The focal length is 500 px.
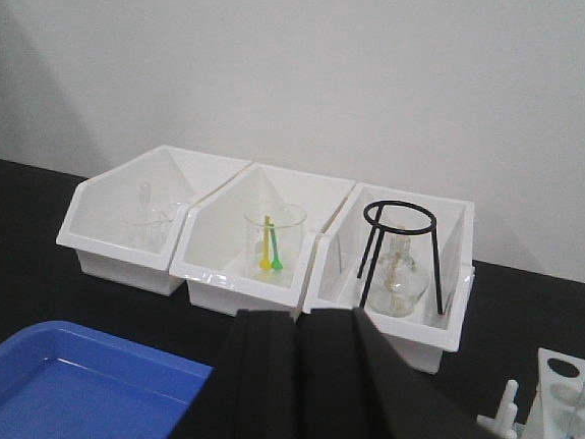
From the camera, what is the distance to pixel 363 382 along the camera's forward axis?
0.092 m

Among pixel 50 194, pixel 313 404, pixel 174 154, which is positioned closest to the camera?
pixel 313 404

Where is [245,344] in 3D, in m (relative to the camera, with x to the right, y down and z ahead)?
(-0.009, 0.025, 0.103)

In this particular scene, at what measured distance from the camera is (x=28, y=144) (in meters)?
0.981

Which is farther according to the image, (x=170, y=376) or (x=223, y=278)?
(x=223, y=278)

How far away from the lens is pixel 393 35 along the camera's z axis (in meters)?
0.674

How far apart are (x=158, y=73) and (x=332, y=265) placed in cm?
46.1

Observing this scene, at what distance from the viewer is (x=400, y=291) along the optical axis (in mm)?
591

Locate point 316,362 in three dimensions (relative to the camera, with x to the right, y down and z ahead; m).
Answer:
(0.005, 0.027, 0.096)

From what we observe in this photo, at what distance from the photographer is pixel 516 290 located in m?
0.683

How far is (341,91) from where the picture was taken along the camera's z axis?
0.727m

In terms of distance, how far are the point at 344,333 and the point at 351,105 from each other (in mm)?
656

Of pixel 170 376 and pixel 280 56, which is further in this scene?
pixel 280 56

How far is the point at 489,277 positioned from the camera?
71.1cm

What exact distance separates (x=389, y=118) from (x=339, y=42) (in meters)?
0.127

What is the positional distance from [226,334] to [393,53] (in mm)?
427

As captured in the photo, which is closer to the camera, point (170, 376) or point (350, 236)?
point (170, 376)

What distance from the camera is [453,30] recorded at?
2.122ft

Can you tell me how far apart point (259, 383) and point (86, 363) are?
48.0 centimetres

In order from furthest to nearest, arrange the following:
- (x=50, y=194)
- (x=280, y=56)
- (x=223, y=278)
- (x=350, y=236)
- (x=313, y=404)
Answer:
(x=50, y=194)
(x=280, y=56)
(x=350, y=236)
(x=223, y=278)
(x=313, y=404)

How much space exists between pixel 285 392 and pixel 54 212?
839 mm

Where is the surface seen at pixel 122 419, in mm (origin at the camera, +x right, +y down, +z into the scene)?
(-151, 179, 461)

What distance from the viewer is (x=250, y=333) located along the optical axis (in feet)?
0.349
